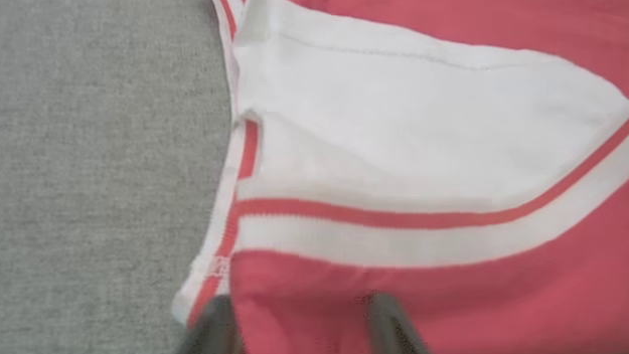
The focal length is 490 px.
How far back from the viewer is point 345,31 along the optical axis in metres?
0.209

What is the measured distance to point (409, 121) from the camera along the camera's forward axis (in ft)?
0.578

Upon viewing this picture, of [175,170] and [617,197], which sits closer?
[175,170]

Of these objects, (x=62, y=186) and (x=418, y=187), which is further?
(x=418, y=187)

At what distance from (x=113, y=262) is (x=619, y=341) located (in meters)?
0.129

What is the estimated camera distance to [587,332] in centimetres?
12.2

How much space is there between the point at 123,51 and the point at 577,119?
16.4 cm

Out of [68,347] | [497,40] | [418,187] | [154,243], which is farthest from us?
[497,40]

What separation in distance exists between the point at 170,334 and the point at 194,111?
0.251ft

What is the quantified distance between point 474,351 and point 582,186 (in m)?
0.082

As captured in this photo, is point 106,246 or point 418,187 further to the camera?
point 418,187

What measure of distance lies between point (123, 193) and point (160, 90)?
0.046 metres

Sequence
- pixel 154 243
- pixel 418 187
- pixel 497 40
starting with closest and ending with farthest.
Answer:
pixel 154 243 → pixel 418 187 → pixel 497 40

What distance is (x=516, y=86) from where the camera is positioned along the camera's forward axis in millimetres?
202

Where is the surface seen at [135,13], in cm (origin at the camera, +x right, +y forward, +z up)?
(-6.7, 19.2, 6.0)

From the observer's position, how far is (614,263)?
144 millimetres

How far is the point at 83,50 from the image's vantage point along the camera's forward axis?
0.551 ft

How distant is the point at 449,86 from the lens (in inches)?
7.70

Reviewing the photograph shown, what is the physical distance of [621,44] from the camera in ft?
0.822

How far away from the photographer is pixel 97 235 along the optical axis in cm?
11.4

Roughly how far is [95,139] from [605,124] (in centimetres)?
17.6

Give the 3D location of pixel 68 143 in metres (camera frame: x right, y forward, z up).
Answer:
(-0.067, 0.135, 0.009)

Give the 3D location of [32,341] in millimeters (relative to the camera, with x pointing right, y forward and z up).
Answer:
(-57, 93, -33)
